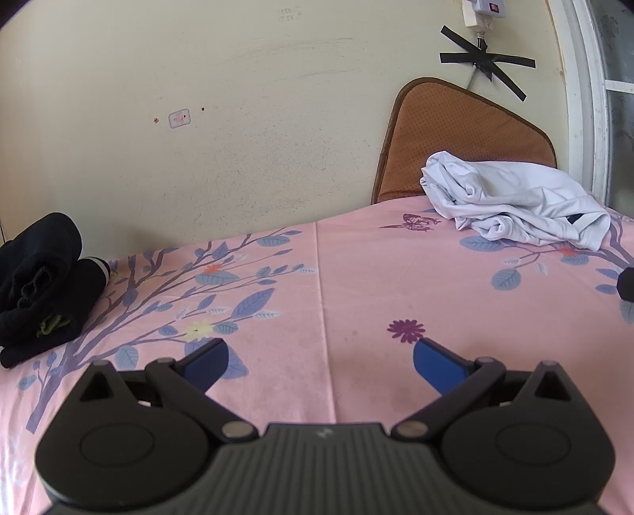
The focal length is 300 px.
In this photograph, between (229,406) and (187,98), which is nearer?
(229,406)

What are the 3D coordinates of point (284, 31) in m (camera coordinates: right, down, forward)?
(-0.056, -0.339, 0.313)

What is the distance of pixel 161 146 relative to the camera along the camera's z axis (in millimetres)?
364

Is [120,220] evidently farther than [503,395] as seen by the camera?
Yes

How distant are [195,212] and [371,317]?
13.15 inches

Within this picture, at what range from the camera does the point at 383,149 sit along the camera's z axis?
409 millimetres

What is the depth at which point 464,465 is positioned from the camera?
0.147 ft

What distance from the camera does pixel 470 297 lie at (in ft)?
0.69

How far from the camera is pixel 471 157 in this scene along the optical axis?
0.41 metres

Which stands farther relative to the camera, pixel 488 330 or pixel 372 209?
pixel 372 209

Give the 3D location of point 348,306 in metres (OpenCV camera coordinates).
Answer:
(0.019, 0.028, 0.234)

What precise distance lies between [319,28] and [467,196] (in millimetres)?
318

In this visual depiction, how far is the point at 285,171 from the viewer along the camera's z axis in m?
0.41

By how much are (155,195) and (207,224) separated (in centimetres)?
10.0

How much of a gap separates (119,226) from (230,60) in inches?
12.55

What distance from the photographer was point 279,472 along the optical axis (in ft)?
0.15

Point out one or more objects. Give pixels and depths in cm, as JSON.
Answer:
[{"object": "pink floral bed sheet", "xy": [317, 277], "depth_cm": 28.7}, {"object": "crumpled white garment", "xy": [511, 202], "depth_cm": 24.9}]

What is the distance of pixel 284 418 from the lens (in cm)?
14.9
